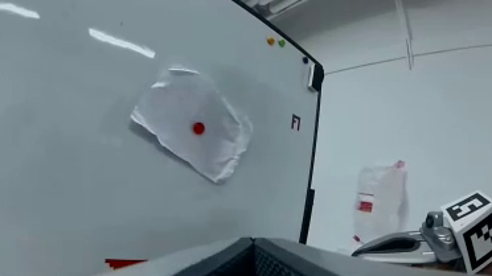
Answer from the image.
the paper breadth: 11.5 in
